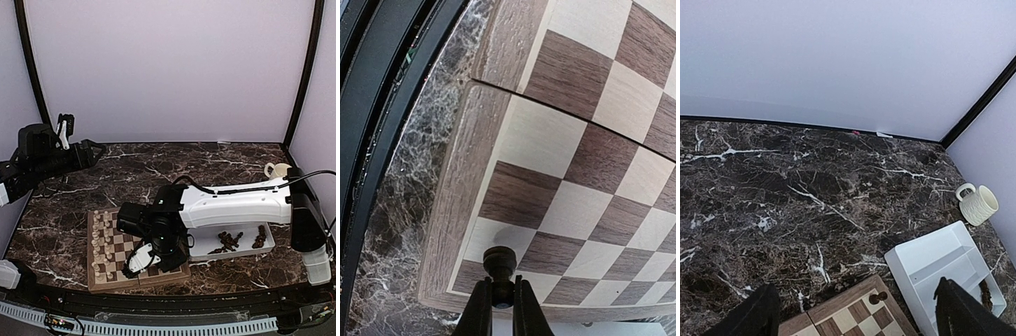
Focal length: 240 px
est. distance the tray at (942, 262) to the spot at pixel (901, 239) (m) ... 0.120
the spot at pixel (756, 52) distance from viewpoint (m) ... 0.409
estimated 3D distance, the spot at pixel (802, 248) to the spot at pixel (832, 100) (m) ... 0.370
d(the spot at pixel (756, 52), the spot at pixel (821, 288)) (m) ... 0.441
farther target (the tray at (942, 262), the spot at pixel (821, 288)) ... tray at (942, 262)
